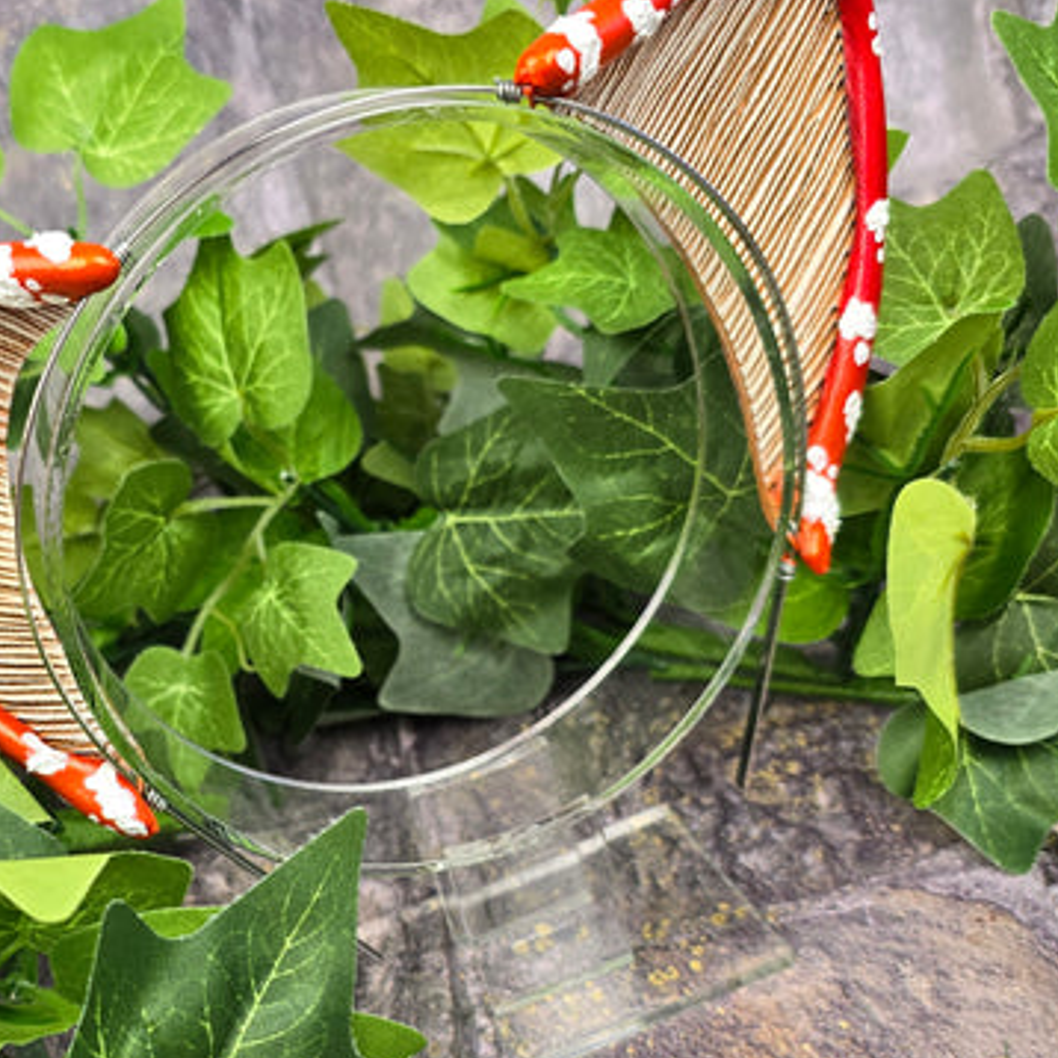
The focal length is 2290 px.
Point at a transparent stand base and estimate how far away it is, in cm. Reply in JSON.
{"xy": [557, 950], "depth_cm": 40.4}
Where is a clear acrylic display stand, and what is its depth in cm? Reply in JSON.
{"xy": [462, 805], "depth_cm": 41.5}
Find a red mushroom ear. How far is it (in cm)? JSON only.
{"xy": [758, 140], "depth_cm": 36.9}
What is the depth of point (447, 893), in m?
0.42
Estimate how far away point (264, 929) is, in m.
0.32
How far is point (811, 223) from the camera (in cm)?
38.3
